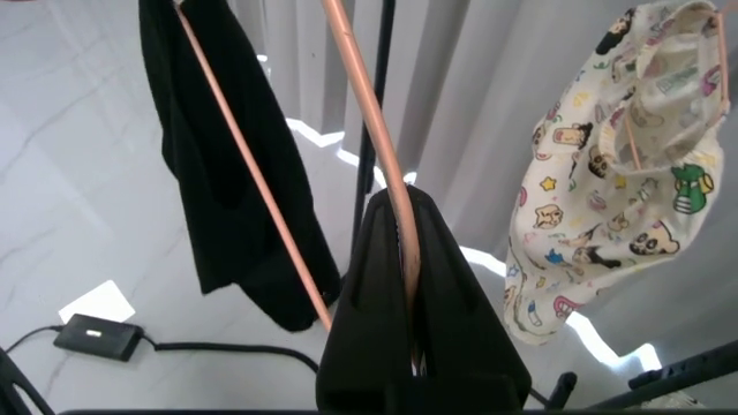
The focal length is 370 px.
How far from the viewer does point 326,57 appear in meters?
1.350

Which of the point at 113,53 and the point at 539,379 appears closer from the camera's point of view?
the point at 539,379

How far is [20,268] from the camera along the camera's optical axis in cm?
117.3

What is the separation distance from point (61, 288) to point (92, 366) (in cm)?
28.5

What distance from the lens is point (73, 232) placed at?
4.138 ft

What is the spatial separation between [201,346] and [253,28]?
1453 millimetres

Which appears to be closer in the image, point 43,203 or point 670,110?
point 670,110

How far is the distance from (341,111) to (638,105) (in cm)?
117.4

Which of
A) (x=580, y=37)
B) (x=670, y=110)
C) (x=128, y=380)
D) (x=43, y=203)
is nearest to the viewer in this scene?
(x=670, y=110)

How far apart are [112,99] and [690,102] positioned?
1.947 metres

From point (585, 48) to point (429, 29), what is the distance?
0.410m

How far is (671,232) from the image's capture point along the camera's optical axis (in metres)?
0.347

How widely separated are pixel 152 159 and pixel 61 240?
16.41 inches

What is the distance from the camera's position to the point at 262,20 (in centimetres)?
173.2

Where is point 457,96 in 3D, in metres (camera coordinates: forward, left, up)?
(1.119, -0.281, 0.330)

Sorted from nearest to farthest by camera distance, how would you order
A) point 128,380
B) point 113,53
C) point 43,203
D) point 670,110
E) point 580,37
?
point 670,110
point 580,37
point 128,380
point 43,203
point 113,53

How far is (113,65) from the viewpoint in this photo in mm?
1768

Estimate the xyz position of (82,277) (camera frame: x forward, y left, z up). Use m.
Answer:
(1.176, 0.890, -0.227)

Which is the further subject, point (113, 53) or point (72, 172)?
point (113, 53)

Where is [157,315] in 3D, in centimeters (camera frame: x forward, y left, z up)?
(113.5, 62.8, -33.4)

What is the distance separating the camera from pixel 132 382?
3.353 feet

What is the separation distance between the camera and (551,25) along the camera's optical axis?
84.0 centimetres

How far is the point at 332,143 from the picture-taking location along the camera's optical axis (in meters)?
1.635
